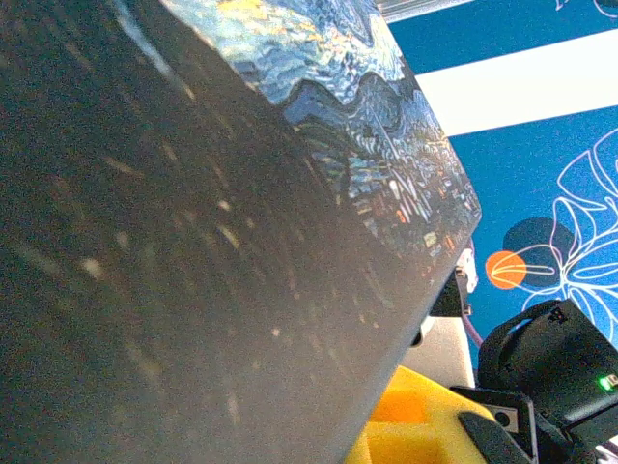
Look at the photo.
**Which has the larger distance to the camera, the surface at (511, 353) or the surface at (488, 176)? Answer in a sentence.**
Measured from the camera, the farther of the surface at (511, 353) and the surface at (488, 176) is the surface at (488, 176).

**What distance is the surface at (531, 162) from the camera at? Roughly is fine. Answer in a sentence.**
The surface at (531, 162) lies at roughly 595 millimetres from the camera.

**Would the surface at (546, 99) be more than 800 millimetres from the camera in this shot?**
no

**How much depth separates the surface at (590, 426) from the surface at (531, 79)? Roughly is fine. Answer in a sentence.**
The range offset of the surface at (531, 79) beyond the surface at (590, 426) is 384 millimetres.

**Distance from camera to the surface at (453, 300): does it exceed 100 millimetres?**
yes

